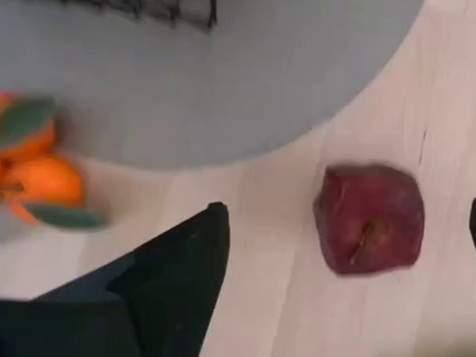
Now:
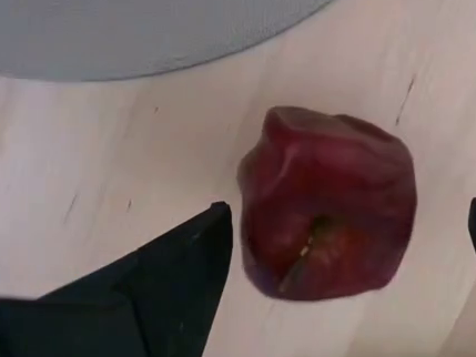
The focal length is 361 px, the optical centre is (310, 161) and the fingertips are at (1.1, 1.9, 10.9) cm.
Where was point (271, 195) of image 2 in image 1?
[338, 212]
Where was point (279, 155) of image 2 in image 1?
[338, 188]
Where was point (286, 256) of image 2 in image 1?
[351, 247]
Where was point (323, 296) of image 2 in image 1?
[375, 270]
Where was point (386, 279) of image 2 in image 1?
[414, 256]
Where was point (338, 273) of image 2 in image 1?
[383, 254]
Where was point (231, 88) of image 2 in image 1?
[303, 157]
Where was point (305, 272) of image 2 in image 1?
[363, 255]
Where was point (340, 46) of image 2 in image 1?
[371, 119]
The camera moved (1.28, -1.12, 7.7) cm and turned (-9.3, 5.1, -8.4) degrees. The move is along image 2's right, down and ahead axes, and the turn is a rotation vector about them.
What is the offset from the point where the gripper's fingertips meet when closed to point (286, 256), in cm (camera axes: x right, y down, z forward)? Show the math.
Match in image 1: (351, 247)
Lens distortion: small
Corrected for the turn = (351, 247) rotated by (9.3, -5.1, 8.4) degrees = (310, 189)
Shift in y = 189 − 256 = -67 px
Pixels from centre = 189 − 161 = 28 px
Depth = (focal length × move down − pixels from centre × move ahead) ÷ shift = (361 × (-1.12) − 28 × 7.7) ÷ (-67) = (-404.32 − 215.6) ÷ (-67) = -619.92 ÷ (-67) = 9.3 cm
Right of the camera = (x − centre x) × depth ÷ focal length = (286 − 310) × 9.3 ÷ 361 = -0.6 cm
Down from the camera = (y − centre y) × depth ÷ focal length = (256 − 161) × 9.3 ÷ 361 = 2.4 cm
From the fingertips = (right, down, depth) − fingertips = (-0.6, 2.4, 9.3) − (1.1, 1.9, 10.9) = (-1.7, 0.5, -1.6) cm
Is that point where the fingertips would close? yes
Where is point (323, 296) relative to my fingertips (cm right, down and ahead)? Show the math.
Match in image 1: (375, 270)
Lens distortion: small
Corrected for the turn = (375, 270) rotated by (9.3, -5.1, 8.4) degrees = (329, 213)
Shift in y = 213 − 296 = -83 px
Pixels from centre = 213 − 161 = 52 px
Depth = (focal length × move down − pixels from centre × move ahead) ÷ shift = (361 × (-1.12) − 52 × 7.7) ÷ (-83) = (-404.32 − 400.4) ÷ (-83) = -804.72 ÷ (-83) = 9.7 cm
Right of the camera = (x − centre x) × depth ÷ focal length = (323 − 310) × 9.7 ÷ 361 = 0.3 cm
Down from the camera = (y − centre y) × depth ÷ focal length = (296 − 161) × 9.7 ÷ 361 = 3.6 cm
From the fingertips = (right, down, depth) − fingertips = (0.3, 3.6, 9.7) − (1.1, 1.9, 10.9) = (-0.8, 1.7, -1.2) cm
Is that point where the fingertips would close? maybe
